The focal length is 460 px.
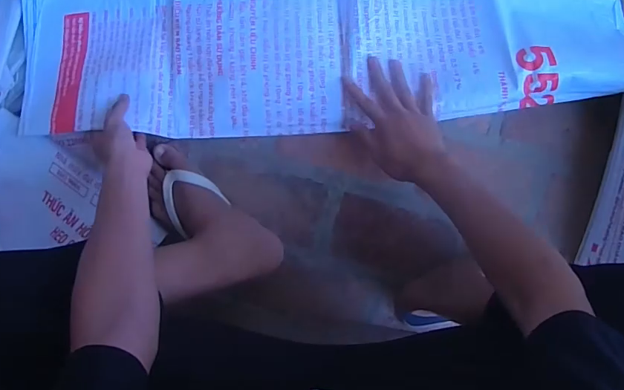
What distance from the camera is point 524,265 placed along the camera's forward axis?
14.81 inches

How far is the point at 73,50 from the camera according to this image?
62.6cm

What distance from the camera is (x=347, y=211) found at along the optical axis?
0.69m

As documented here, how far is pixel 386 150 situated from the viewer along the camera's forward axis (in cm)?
58.9

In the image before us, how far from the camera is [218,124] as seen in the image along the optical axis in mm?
656

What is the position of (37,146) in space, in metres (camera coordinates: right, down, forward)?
(-0.431, -0.068, 0.622)

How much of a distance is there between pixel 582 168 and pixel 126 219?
0.71 meters

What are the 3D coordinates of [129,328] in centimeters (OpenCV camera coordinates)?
(-15.2, 11.7, 35.5)

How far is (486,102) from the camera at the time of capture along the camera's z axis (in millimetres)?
624

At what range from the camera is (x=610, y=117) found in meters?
0.68

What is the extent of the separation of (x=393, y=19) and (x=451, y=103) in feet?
0.49

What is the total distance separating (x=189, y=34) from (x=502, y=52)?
47.3 centimetres

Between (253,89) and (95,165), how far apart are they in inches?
10.61

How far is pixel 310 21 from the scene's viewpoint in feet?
2.05

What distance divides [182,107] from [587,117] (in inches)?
26.42

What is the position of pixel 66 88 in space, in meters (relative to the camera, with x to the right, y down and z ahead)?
(-0.375, -0.158, 0.612)

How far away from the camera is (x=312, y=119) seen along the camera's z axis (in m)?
0.66
